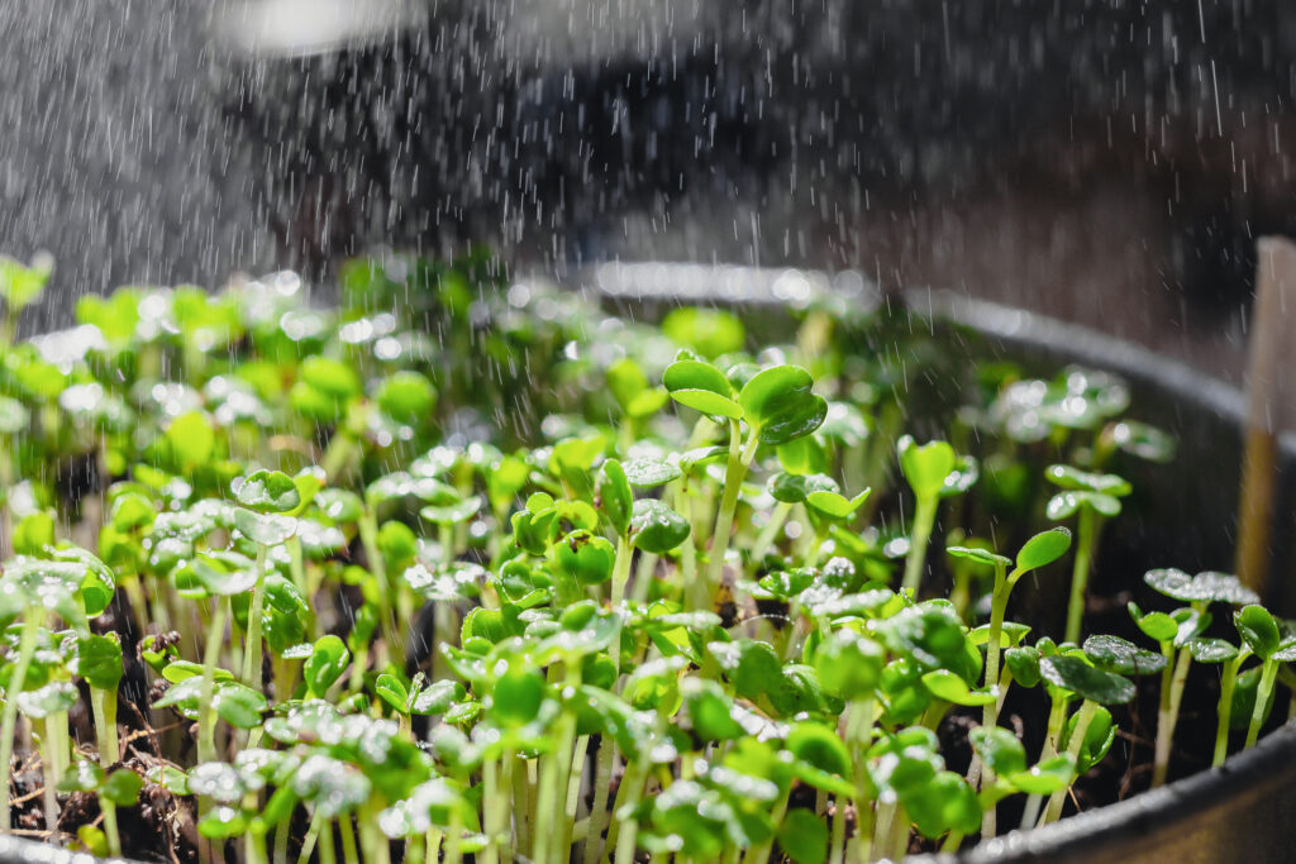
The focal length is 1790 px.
Of the microgreen sprout near (1089, 528) and the green seedling near (997, 606), the more distant from the viewpoint is the microgreen sprout.
Measured point to point, the microgreen sprout near (1089, 528) and the green seedling near (997, 606) are 7.2 centimeters apart.
The estimate for the length of the green seedling near (997, 606) is 5.3 centimeters.
Looking through the camera, the pale green stem near (730, 501) is about 33.3 centimeters away.
